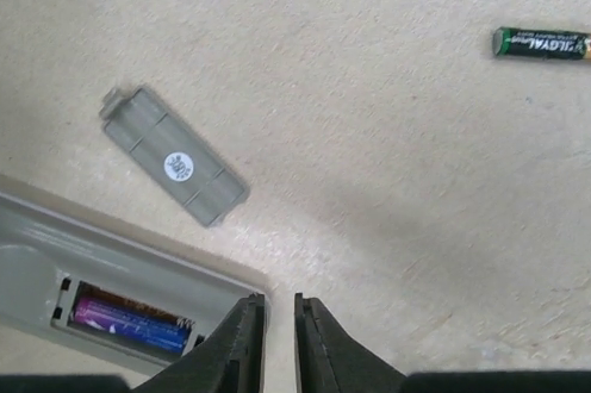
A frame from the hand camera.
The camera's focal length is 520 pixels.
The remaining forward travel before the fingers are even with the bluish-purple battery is 0.021 metres.
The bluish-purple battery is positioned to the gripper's left.
